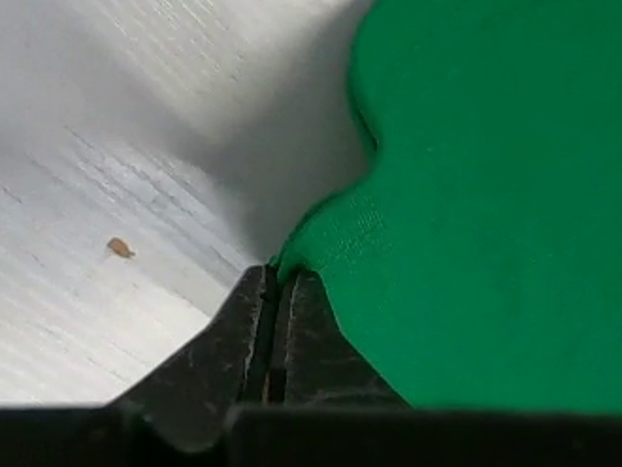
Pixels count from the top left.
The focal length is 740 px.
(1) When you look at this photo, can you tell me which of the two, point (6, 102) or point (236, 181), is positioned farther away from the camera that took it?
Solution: Point (236, 181).
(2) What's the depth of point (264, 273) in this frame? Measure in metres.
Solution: Around 0.141 metres.
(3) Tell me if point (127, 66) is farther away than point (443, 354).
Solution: No.
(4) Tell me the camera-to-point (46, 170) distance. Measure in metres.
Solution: Around 0.151 metres.
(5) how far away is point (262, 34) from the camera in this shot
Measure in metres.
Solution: Around 0.147 metres.
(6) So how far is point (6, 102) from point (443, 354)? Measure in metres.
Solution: Around 0.144 metres.
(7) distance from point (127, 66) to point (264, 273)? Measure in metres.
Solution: Around 0.048 metres.
